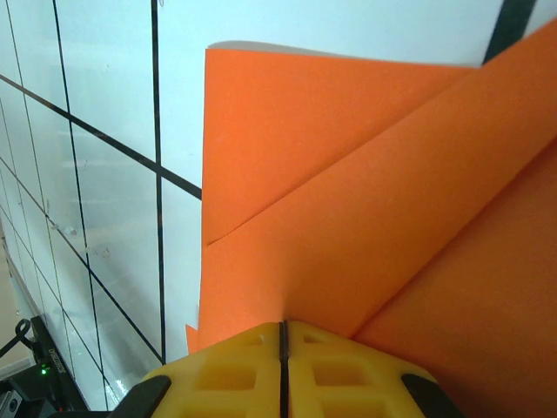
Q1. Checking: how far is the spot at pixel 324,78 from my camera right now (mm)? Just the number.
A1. 69

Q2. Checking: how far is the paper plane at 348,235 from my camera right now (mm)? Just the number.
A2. 73

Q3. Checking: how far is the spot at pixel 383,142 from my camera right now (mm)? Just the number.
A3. 63

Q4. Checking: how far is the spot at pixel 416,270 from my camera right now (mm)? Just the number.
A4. 64

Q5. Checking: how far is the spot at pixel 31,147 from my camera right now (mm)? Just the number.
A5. 271

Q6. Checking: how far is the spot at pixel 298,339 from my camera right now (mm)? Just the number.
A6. 77

